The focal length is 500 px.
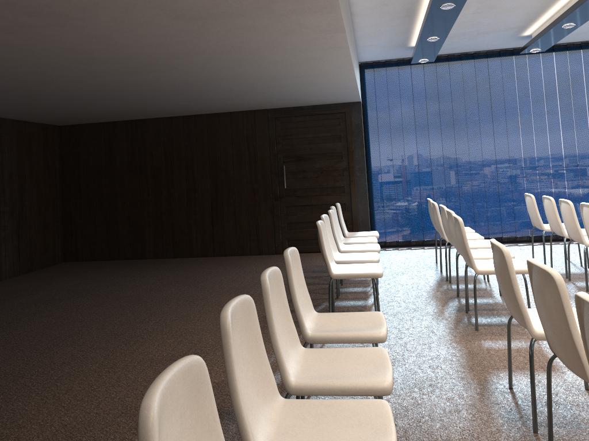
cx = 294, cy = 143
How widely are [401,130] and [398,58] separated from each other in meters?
1.23

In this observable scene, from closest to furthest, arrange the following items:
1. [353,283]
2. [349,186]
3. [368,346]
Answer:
[368,346], [353,283], [349,186]

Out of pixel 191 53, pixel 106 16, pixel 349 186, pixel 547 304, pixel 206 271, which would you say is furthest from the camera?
pixel 349 186

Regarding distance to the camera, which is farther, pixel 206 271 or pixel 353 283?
pixel 206 271

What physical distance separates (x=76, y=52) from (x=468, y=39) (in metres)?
5.51

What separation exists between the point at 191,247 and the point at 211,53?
4952 millimetres

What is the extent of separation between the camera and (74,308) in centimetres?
556

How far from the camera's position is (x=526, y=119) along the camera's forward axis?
8.12 meters

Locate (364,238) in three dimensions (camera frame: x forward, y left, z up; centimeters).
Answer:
(635, -89, -120)

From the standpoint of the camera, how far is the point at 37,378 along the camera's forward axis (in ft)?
11.7

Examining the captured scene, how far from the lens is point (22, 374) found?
3644 millimetres

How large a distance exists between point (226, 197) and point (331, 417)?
692cm

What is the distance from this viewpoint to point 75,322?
4966 mm

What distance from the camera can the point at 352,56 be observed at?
5.50 metres

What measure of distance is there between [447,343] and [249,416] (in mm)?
2522

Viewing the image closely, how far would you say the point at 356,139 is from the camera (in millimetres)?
8319

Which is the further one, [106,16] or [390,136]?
[390,136]

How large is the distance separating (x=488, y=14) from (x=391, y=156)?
9.73 ft

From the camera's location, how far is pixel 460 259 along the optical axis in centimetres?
700

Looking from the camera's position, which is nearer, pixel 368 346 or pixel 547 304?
pixel 547 304

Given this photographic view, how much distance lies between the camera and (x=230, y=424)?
2722 millimetres

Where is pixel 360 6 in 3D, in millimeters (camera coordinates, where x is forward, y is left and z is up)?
(5642, -737, 1527)

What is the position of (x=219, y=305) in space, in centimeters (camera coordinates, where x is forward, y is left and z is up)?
(528, 79, -171)
